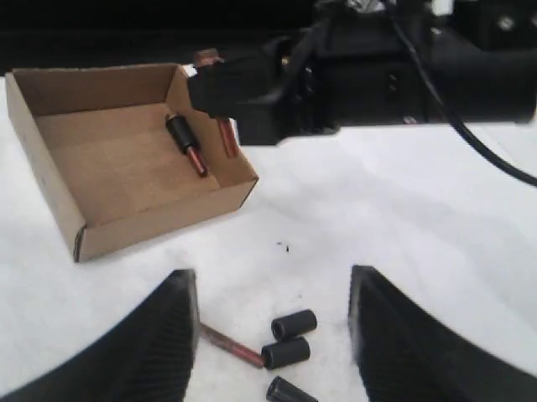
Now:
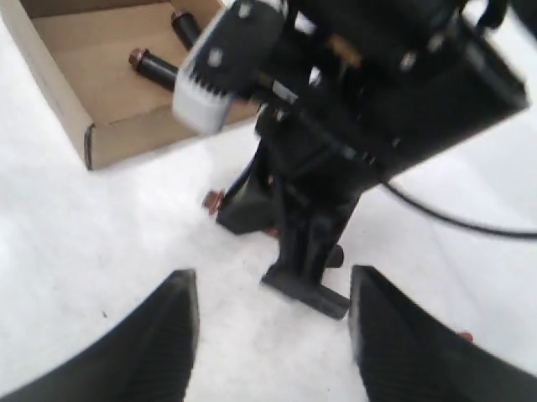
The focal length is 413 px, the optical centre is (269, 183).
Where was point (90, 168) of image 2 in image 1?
[77, 262]
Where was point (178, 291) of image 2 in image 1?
on the gripper
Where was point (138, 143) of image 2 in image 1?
[125, 238]
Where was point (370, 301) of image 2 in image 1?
on the gripper
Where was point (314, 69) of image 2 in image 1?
moved
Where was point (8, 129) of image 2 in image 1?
[3, 222]
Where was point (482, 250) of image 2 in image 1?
hidden
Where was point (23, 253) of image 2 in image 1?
[5, 348]
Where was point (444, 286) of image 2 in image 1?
hidden
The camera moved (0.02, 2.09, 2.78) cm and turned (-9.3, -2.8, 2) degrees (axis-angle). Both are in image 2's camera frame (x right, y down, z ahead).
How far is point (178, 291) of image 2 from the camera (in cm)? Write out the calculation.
Match in image 1: it moves with the camera, so can't triangulate
Estimated depth ≈ 10.0 cm
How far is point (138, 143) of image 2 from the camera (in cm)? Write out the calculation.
Match in image 1: (125, 238)
Lens distortion: small
Corrected for the turn = (125, 238) rotated by (9.3, 2.8, -2) degrees = (149, 175)
Shift in y = 175 − 143 = 32 px
Pixels from centre = 175 − 183 = -8 px
Depth = (focal length × move down − pixels from centre × move ahead) / shift = (413 × 2.09 − (-8) × 2.78) / 32 = (863.17 − (-22.24)) / 32 = 885.41 / 32 = 27.7 cm
